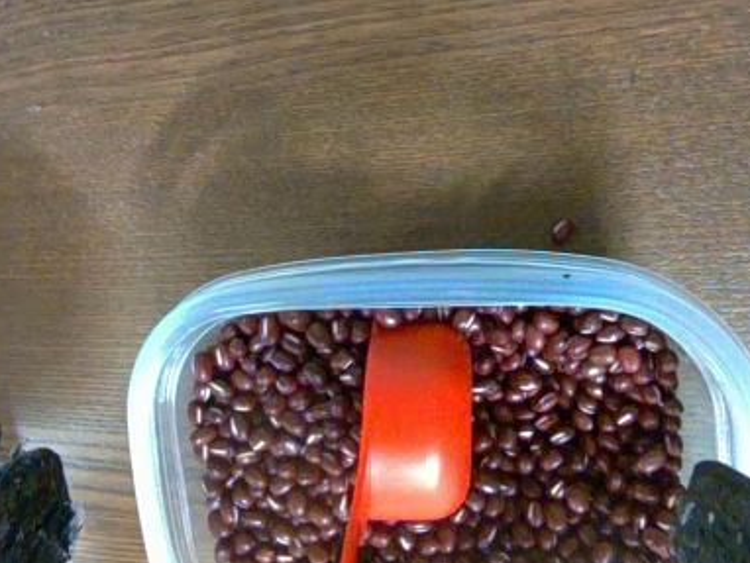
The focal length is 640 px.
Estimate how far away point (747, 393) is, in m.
0.14
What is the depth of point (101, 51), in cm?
24.6
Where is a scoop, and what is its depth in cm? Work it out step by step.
Pixel: (419, 371)
Edge pixels: (360, 462), (469, 478)
Size in pixels = √((469 − 360)² + (478 − 462)²) = 110 px
Physical size ≈ 2.8 cm
Depth = focal length × physical size ÷ size in pixels = 640 × 2.8 ÷ 110 = 16.3 cm
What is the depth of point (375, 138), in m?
0.22
